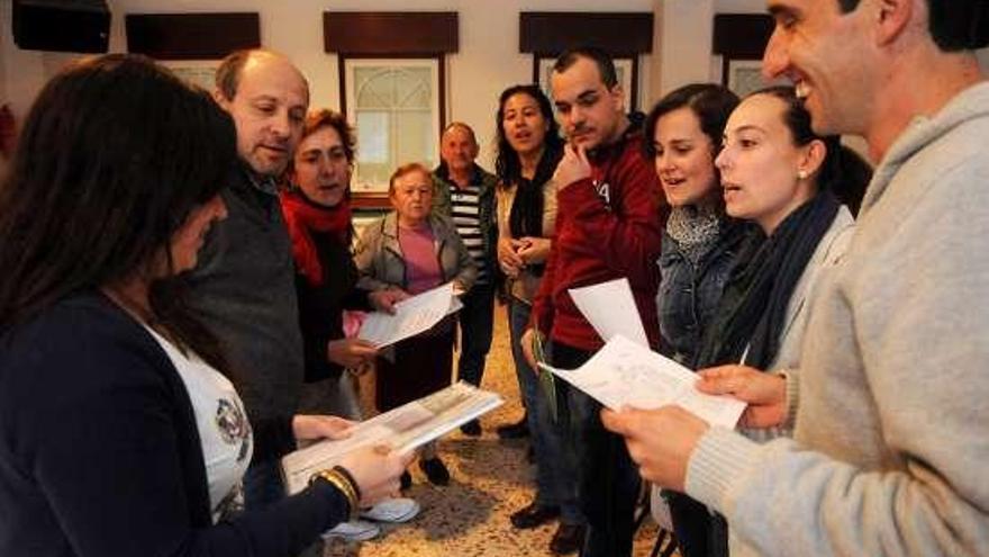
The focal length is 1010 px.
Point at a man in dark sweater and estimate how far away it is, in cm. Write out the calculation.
Location: (256, 250)
Opposite edges: (256, 51), (256, 503)
Apparent span = 503 − 51 = 452 px
Physical span ≈ 92.0 cm
Depth = focal length × physical span / apparent span = 1010 × 92.0 / 452 = 205.6 cm
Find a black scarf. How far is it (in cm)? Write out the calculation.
Location: (765, 288)
Opposite edges: (716, 365), (824, 191)
Apparent span = √((824 − 716)² + (365 − 191)²) = 205 px
Physical span ≈ 38.3 cm
Depth = focal length × physical span / apparent span = 1010 × 38.3 / 205 = 188.7 cm
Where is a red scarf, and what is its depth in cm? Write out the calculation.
Location: (309, 223)
Opposite edges: (300, 191), (316, 285)
Apparent span = √((316 − 300)² + (285 − 191)²) = 95 px
Physical span ≈ 24.4 cm
Depth = focal length × physical span / apparent span = 1010 × 24.4 / 95 = 259.4 cm
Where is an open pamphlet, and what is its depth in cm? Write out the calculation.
Location: (392, 431)
Opposite edges: (282, 472), (496, 393)
Apparent span = √((496 − 282)² + (472 − 393)²) = 228 px
Physical span ≈ 37.4 cm
Depth = focal length × physical span / apparent span = 1010 × 37.4 / 228 = 165.7 cm
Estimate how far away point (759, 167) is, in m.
1.96
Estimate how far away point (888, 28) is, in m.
1.23
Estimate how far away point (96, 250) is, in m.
1.28
